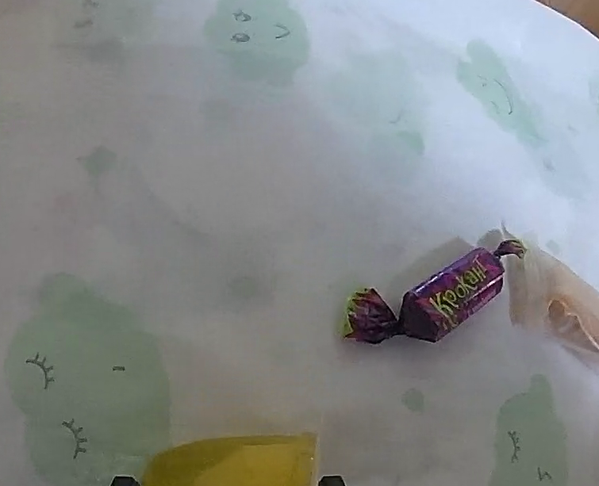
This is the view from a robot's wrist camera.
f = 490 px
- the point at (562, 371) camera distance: 17.2 centimeters.
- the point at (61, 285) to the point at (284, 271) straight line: 6.8 centimeters.
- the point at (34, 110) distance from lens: 15.4 centimeters.
